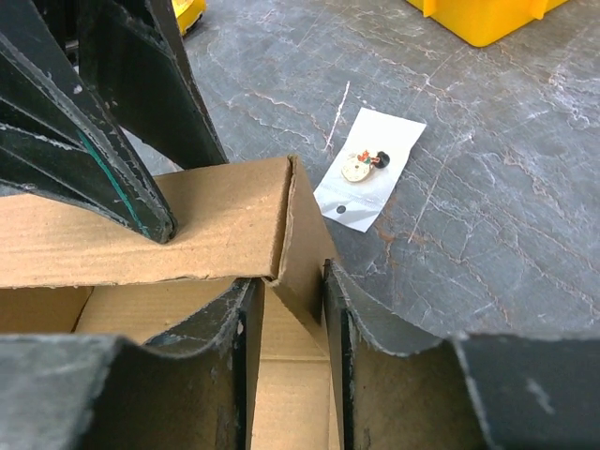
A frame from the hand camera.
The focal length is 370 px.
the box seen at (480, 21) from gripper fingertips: 21.2 cm
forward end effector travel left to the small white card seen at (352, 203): 7.0 cm
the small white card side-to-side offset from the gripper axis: right: 3.6 cm
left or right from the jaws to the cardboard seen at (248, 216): left
